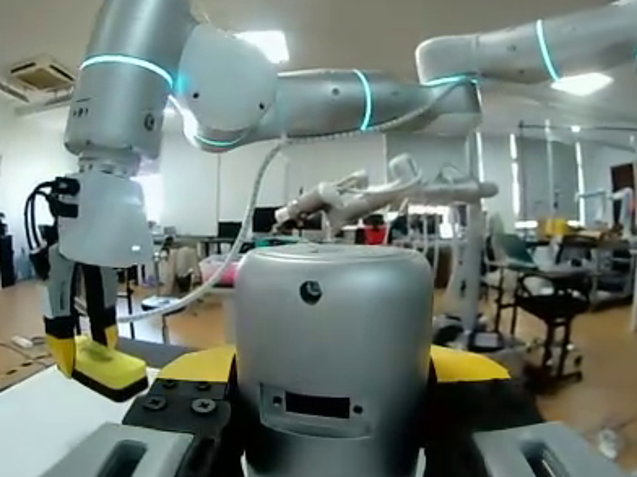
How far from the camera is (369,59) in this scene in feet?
10.286

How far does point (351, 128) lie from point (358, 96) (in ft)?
0.155

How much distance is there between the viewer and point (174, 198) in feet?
15.342

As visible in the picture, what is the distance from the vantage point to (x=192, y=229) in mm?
4707

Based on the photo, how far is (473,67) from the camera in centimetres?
44.0

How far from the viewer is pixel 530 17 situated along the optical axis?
196.7 centimetres

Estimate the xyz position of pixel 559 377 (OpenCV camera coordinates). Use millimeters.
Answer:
(1489, 934, 1656)

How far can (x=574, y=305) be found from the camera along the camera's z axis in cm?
177.1

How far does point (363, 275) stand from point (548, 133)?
17.288ft

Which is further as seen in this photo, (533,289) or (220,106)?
(533,289)

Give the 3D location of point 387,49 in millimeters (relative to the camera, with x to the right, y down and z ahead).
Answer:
(652, -1809, 2896)

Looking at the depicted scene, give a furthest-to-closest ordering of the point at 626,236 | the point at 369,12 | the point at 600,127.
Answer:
the point at 600,127
the point at 626,236
the point at 369,12

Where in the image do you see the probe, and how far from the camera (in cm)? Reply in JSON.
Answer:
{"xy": [332, 417], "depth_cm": 7.4}

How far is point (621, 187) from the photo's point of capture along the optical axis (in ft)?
12.585

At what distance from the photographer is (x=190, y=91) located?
0.283 m

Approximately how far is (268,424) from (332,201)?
143.6cm

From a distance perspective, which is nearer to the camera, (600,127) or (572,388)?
(572,388)

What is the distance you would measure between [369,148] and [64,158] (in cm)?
478.3
